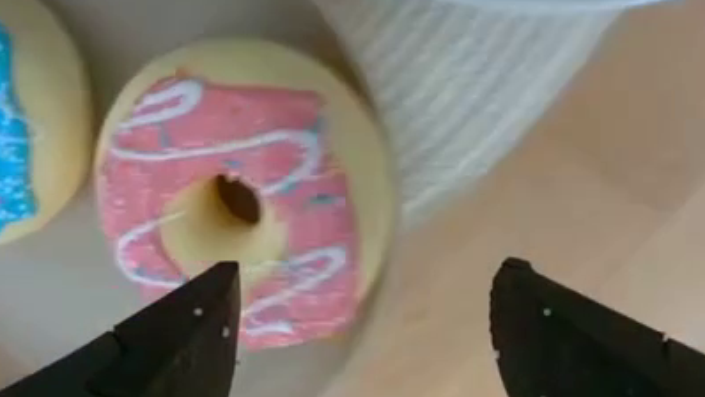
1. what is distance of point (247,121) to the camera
0.135 meters
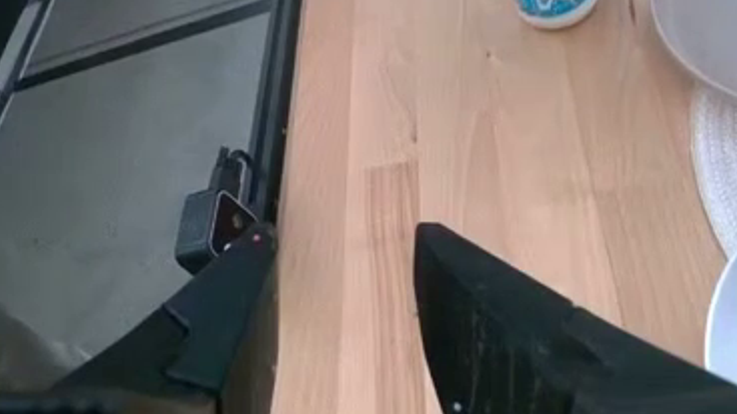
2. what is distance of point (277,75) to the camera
0.497 meters
